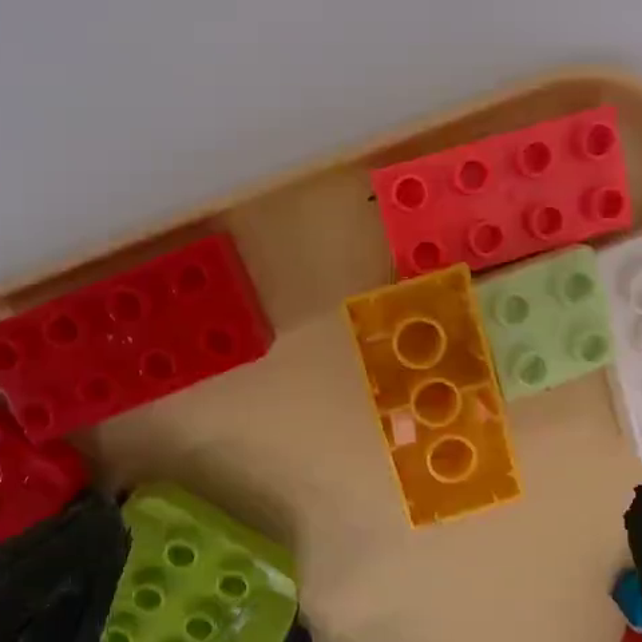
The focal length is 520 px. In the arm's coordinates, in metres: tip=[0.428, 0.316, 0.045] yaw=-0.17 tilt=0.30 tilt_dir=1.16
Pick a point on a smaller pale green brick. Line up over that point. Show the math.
Smaller pale green brick: at (546, 323)
Spot straight below the gripper: (363, 408)
Error right in the image ≈ 0.047 m
Error up in the image ≈ 0.028 m
Image right, in the arm's axes = (cos(yaw), sin(yaw)) = (cos(-0.17), sin(-0.17)) = (0.986, -0.169)
Image up, in the arm's axes = (-sin(yaw), cos(yaw)) = (0.169, 0.986)
Move = error right · image right + error up · image up = 0.047 · (0.986, -0.169) + 0.028 · (0.169, 0.986) = (0.051, 0.020) m
New position = tip + move = (0.428, 0.316) + (0.051, 0.020) = (0.479, 0.336) m
Length of the move = √(0.051² + 0.020²) = 0.055 m
Lined up already (within 0.02 m)? 0.055 ≥ 0.02, so no
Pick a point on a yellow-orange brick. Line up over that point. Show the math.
Yellow-orange brick: at (435, 403)
Spot straight below the gripper: (363, 408)
Error right in the image ≈ 0.018 m
Error up in the image ≈ 0.008 m
Image right, in the arm's axes = (cos(yaw), sin(yaw)) = (cos(-0.17), sin(-0.17)) = (0.986, -0.169)
Image up, in the arm's axes = (-sin(yaw), cos(yaw)) = (0.169, 0.986)
Move = error right · image right + error up · image up = 0.018 · (0.986, -0.169) + 0.008 · (0.169, 0.986) = (0.019, 0.005) m
New position = tip + move = (0.428, 0.316) + (0.019, 0.005) = (0.447, 0.321) m
Length of the move = √(0.019² + 0.005²) = 0.01965 m
Lined up already (within 0.02 m)? 0.01965 < 0.02, so yes
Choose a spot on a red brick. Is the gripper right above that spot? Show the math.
Red brick: at (512, 187)
Spot straight below the gripper: (363, 408)
Error right in the image ≈ 0.039 m
Error up in the image ≈ 0.062 m
Image right, in the arm's axes = (cos(yaw), sin(yaw)) = (cos(-0.17), sin(-0.17)) = (0.986, -0.169)
Image up, in the arm's axes = (-sin(yaw), cos(yaw)) = (0.169, 0.986)
Move = error right · image right + error up · image up = 0.039 · (0.986, -0.169) + 0.062 · (0.169, 0.986) = (0.049, 0.055) m
New position = tip + move = (0.428, 0.316) + (0.049, 0.055) = (0.477, 0.371) m
Length of the move = √(0.049² + 0.055²) = 0.074 m
Lined up (within 0.02 m)? 0.074 ≥ 0.02, so no
